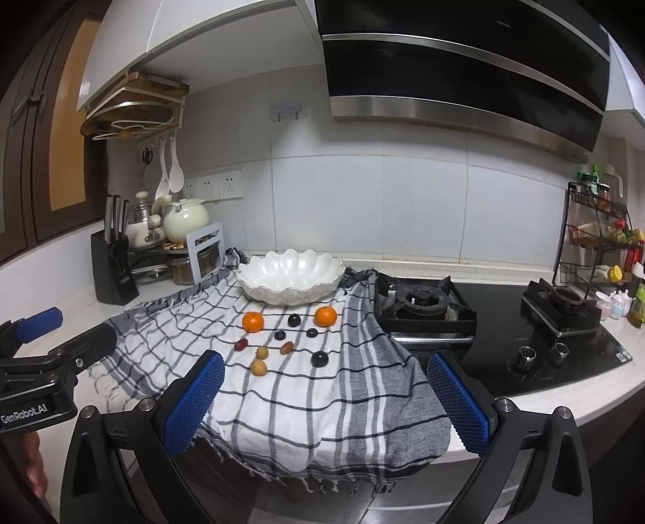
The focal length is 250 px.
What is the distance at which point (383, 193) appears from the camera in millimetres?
672

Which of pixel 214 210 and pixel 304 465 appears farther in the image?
pixel 214 210

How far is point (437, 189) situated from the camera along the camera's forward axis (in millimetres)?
639

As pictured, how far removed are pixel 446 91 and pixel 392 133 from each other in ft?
0.693

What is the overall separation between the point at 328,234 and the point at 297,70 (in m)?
0.539

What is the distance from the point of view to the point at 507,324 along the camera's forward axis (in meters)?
0.457

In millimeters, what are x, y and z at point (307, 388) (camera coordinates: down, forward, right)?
(166, 344, -28)

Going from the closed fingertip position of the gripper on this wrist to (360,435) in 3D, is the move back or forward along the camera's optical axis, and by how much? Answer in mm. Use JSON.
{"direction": "forward", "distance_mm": 131}

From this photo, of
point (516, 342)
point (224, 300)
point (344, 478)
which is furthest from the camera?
point (224, 300)

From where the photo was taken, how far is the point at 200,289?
0.637 metres

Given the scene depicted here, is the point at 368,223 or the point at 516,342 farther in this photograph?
the point at 368,223

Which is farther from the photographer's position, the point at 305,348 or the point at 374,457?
the point at 305,348

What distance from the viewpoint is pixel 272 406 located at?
1.014 feet

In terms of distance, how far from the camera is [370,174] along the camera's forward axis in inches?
25.87

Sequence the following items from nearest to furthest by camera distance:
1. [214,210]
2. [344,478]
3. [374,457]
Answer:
1. [374,457]
2. [344,478]
3. [214,210]

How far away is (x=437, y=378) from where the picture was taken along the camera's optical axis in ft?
0.331

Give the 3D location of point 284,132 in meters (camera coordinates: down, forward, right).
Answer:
(-0.429, 0.642, -0.126)

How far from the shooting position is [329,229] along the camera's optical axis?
0.742 meters

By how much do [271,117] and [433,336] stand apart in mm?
725

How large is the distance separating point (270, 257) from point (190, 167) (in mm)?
454

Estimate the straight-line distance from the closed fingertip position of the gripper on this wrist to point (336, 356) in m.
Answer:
0.301

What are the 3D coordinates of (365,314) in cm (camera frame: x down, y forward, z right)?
(7.2, 47.9, 7.7)

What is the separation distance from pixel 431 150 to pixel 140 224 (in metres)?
0.932

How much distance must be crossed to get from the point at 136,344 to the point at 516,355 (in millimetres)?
753

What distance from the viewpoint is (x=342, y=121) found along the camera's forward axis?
0.605 meters

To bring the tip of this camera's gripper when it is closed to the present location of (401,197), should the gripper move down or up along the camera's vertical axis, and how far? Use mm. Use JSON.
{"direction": "up", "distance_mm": 266}

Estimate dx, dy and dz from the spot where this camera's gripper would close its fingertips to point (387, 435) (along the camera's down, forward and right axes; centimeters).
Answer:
(15.9, 12.8, 7.4)
